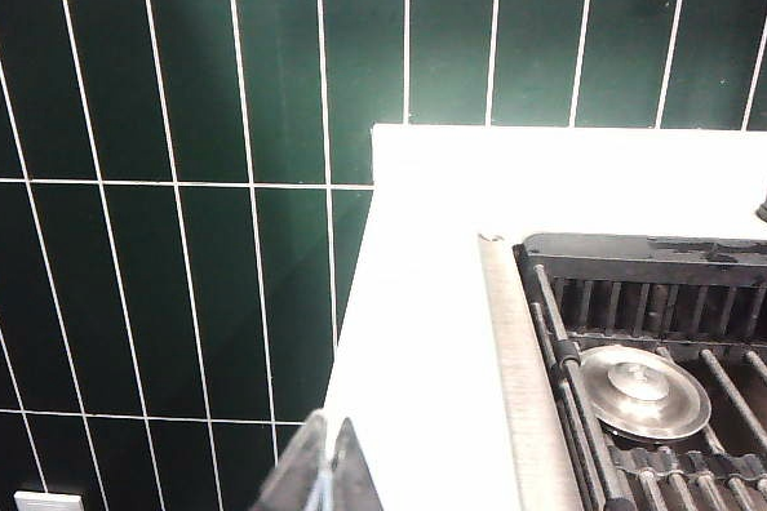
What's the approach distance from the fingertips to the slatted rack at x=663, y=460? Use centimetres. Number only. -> 15.9
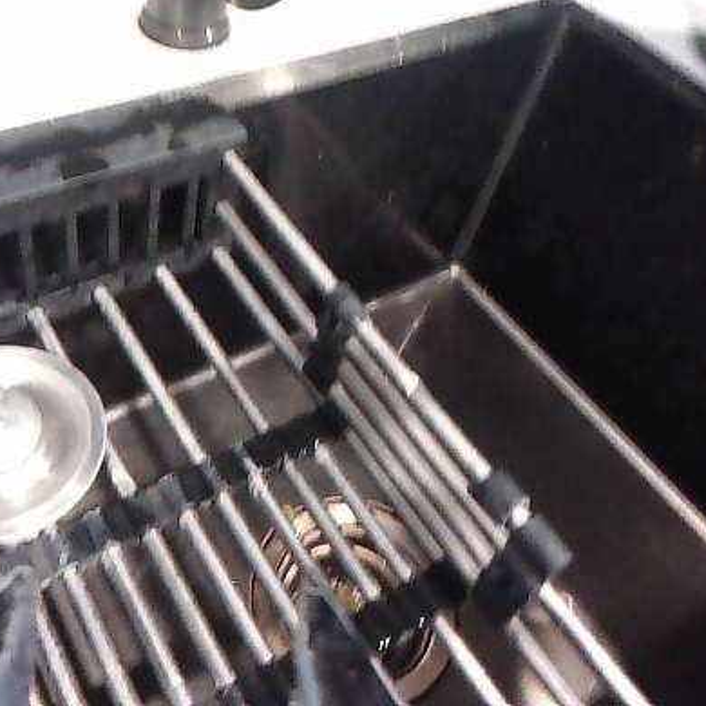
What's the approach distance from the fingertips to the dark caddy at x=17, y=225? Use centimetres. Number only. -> 23.7
